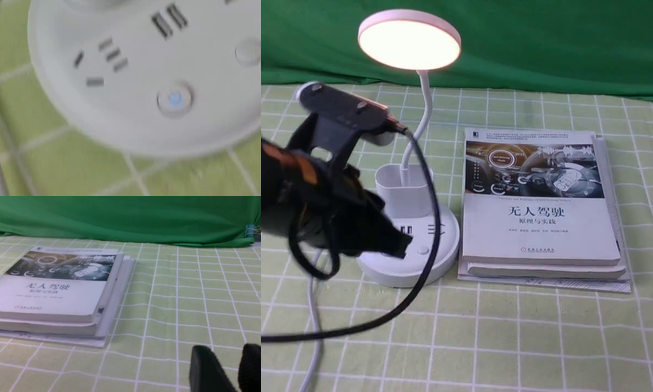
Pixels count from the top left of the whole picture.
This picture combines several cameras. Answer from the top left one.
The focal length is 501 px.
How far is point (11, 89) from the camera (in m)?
0.256
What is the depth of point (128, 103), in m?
0.227
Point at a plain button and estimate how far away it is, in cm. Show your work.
Location: (249, 51)
Opposite edges: (249, 38), (249, 66)
Apparent size = 66 - 38 = 28 px
Real size ~ 1.3 cm
Depth = focal length * real size / apparent size = 501 * 1.3 / 28 = 23.3 cm
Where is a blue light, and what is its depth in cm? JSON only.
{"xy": [176, 100], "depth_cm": 22.6}
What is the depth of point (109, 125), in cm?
22.6
